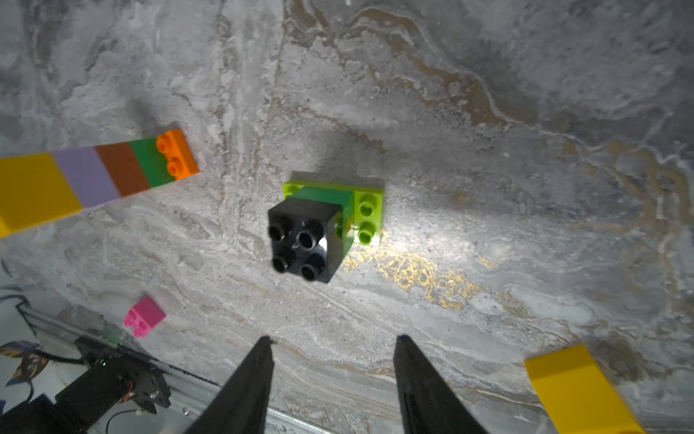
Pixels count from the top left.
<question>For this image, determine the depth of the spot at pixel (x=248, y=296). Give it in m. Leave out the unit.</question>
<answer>0.220</answer>
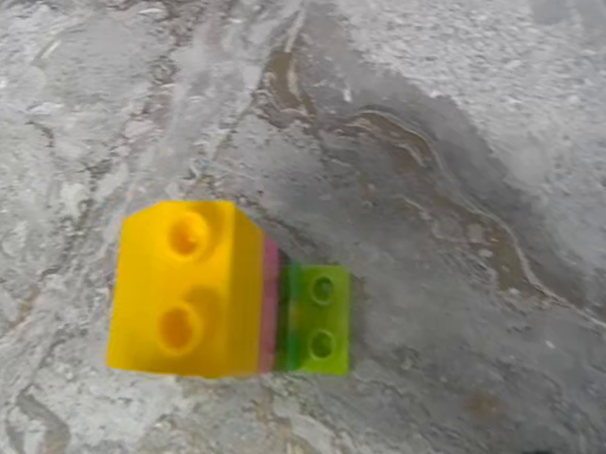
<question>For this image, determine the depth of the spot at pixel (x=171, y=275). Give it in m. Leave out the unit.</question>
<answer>0.122</answer>
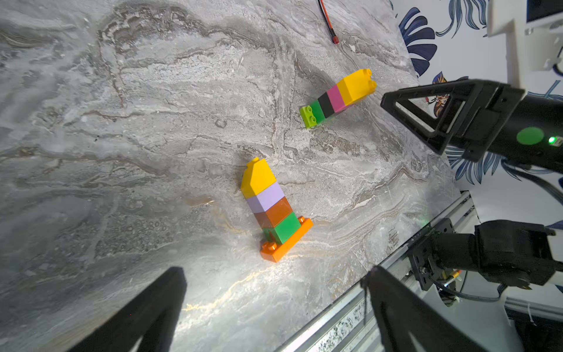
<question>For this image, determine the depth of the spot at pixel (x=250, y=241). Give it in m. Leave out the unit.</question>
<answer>0.228</answer>
